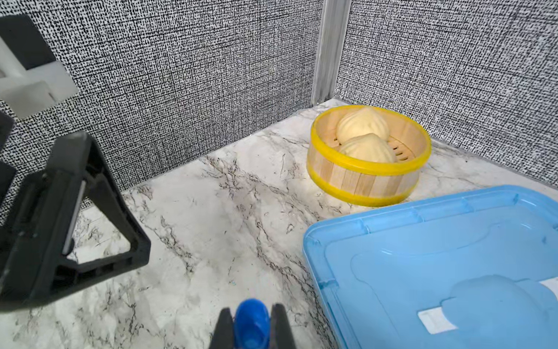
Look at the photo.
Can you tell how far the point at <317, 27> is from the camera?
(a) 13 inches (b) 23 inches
(b)
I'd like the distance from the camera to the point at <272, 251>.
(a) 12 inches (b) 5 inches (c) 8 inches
(a)
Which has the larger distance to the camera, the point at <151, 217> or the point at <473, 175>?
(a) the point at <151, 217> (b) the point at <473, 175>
(b)
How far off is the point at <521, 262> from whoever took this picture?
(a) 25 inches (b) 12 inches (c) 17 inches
(b)
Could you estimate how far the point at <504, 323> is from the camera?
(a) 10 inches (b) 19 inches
(a)
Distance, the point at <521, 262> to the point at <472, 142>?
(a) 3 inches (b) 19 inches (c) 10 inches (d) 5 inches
(c)
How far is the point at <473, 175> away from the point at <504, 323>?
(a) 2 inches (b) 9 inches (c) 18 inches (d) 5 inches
(b)
